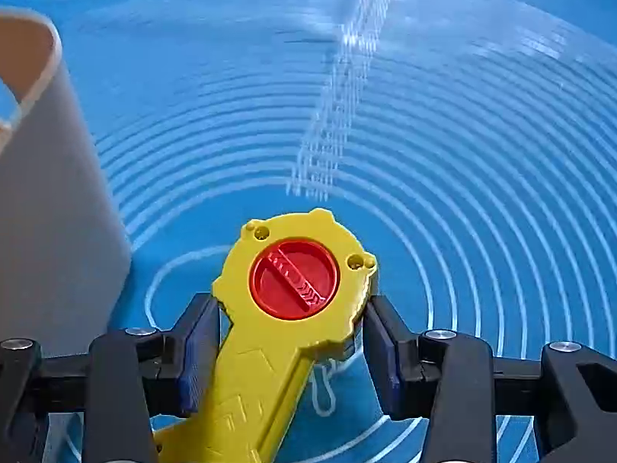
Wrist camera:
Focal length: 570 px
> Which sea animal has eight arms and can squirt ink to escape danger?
An octopus has eight arms and can squirt ink to escape danger.
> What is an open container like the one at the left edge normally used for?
It is normally used for holding or storing things.
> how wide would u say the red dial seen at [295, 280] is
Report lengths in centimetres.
2.3 cm
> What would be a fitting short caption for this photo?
Gripper around a plastic toy
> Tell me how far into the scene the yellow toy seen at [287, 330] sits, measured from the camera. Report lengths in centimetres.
13.0 cm
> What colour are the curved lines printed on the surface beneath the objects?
White
